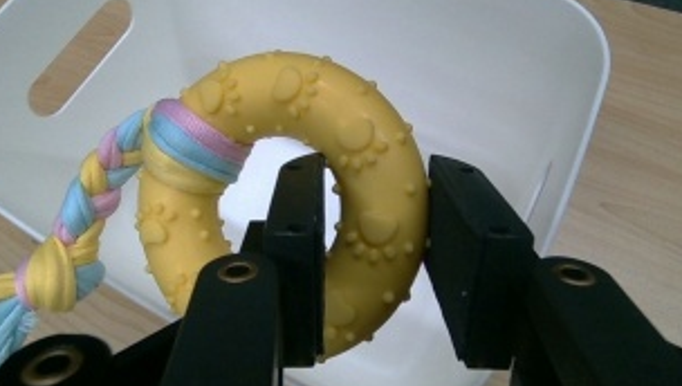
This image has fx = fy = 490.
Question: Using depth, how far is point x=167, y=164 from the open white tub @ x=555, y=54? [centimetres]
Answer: 18.1

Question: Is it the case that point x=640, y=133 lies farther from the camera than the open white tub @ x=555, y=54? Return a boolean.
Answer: true

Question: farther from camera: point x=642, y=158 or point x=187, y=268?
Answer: point x=642, y=158

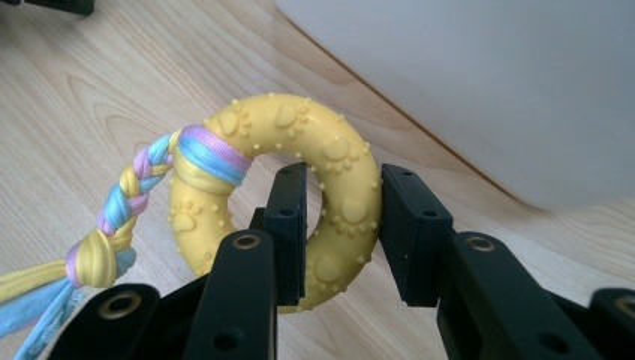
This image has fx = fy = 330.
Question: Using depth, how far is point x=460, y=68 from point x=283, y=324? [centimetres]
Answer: 15.3

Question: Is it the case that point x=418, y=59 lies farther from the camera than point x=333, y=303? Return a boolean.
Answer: false

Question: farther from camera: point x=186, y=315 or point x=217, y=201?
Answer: point x=217, y=201

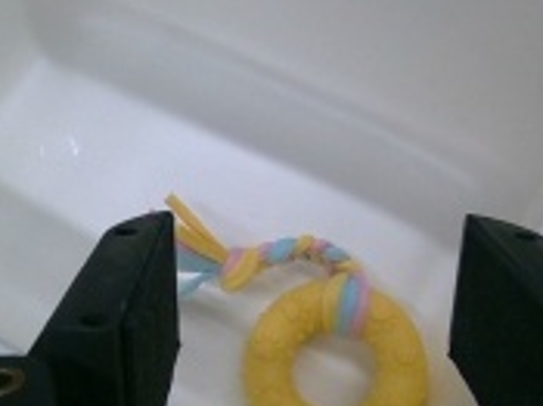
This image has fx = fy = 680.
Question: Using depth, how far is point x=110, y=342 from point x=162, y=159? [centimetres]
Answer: 24.5

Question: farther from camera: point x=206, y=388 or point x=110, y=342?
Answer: point x=206, y=388

